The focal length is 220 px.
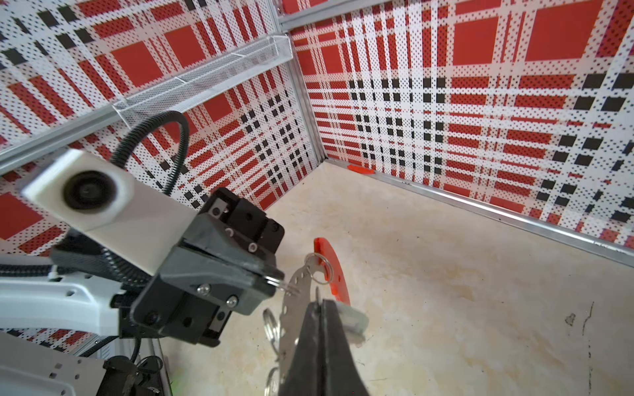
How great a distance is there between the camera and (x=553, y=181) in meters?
0.461

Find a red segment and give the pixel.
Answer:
(331, 271)

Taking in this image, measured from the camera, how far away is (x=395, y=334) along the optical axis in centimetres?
40.9

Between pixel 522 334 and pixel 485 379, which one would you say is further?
pixel 522 334

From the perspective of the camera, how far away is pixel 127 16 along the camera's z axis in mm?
480

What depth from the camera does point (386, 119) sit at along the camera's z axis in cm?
65.3

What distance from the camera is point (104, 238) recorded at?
13.0 cm

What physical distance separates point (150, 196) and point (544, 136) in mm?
621

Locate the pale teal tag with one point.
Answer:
(353,320)

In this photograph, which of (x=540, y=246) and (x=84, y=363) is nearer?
(x=84, y=363)

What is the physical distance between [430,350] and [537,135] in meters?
0.432

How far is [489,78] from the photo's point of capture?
16.94 inches

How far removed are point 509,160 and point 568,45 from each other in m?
0.216

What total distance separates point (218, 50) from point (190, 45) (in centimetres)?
6.9

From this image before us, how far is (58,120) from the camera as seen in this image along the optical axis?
0.457 meters

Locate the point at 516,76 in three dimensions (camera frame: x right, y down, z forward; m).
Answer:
(0.356, -0.198, 0.402)

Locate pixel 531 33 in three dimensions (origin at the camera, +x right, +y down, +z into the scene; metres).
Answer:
(0.338, -0.241, 0.356)

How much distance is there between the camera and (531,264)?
43.0 cm

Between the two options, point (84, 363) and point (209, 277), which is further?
point (84, 363)
